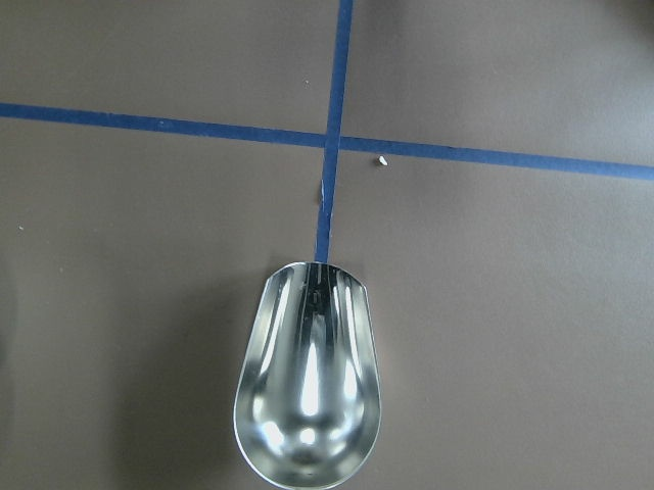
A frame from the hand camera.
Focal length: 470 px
Tell me how far it is between the metal scoop at <308, 393> and the surface at <25, 77>.
Looks like 29.7 centimetres.
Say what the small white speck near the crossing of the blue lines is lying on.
The small white speck is on the grey-brown surface, next to a blue line.
How far does the camera sit from the surface at <205, 189>?
The camera is 33.9 centimetres from the surface at <205, 189>.
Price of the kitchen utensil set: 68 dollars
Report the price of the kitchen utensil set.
The kitchen utensil set costs 68 dollars.
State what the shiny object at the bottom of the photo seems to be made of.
It seems to be made of polished metal.
At what distance from the camera does the metal scoop at <308, 393> appear?
Around 31.6 centimetres.
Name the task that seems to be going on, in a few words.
Possibly scooping something up.
